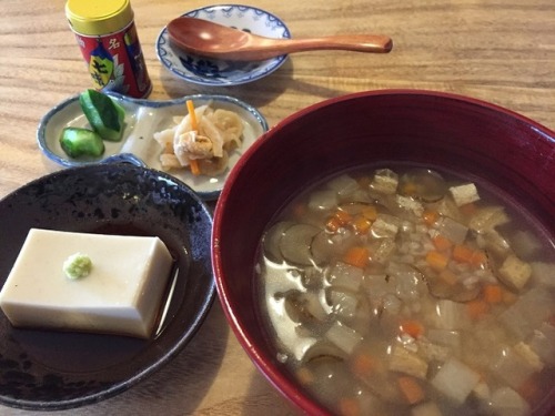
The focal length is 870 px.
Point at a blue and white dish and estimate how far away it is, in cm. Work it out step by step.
Position in the image: (143, 134)
Edge pixels: (37, 132), (259, 137)
Size in the image = sqrt((259 - 37)^2 + (137 - 132)^2) = 222 px
True size: about 14.0 cm
Distance = focal length * true size / size in the image = 870 * 14.0 / 222 = 54.9 cm
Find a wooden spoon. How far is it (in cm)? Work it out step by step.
Position in the image: (261, 46)
Edge pixels: (170, 37), (392, 46)
Size in the image = sqrt((392 - 170)^2 + (46 - 37)^2) = 222 px
True size: about 15.0 cm
Distance = focal length * true size / size in the image = 870 * 15.0 / 222 = 58.8 cm
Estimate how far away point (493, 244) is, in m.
0.446
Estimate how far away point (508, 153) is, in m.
0.441
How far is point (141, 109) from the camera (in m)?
0.561
